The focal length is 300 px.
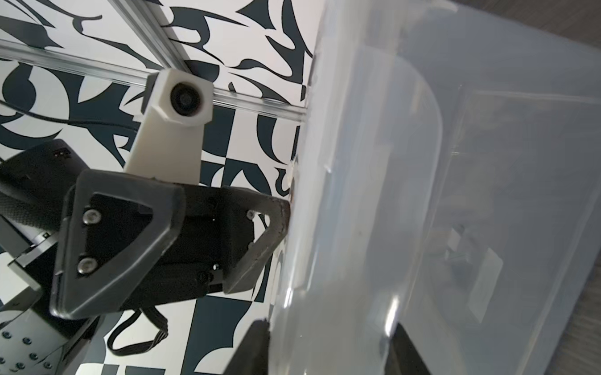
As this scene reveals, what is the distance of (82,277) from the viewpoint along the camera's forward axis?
5.74 inches

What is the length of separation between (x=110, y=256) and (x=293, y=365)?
4.29 inches

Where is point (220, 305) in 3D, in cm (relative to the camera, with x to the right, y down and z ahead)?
(-19.0, 26.9, 79.3)

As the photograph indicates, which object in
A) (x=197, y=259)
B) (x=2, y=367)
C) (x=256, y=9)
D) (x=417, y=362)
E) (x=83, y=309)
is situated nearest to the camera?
(x=417, y=362)

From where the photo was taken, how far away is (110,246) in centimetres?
15.1

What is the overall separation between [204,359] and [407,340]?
83.2 centimetres

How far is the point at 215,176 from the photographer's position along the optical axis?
2.685 feet

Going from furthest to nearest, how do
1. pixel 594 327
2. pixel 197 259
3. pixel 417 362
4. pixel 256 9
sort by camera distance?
pixel 256 9
pixel 197 259
pixel 594 327
pixel 417 362

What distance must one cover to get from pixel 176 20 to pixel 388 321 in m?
0.594

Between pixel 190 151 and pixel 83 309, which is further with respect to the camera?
pixel 190 151

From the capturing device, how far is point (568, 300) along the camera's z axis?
0.104m

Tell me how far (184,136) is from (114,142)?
2.358ft

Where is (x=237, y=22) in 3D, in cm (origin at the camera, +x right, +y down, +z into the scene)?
(-10.2, -25.8, 49.8)

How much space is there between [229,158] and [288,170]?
156 millimetres

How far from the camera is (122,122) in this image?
81.2 cm

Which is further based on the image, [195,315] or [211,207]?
[195,315]

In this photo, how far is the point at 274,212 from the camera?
0.172 meters

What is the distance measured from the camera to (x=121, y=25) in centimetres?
58.7

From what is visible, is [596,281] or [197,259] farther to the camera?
[197,259]

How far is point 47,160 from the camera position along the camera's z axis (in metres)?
0.224

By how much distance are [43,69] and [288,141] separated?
62.1cm

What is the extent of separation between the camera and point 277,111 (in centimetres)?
81.4

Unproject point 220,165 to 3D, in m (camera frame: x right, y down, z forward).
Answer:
(-0.206, -0.056, 0.820)
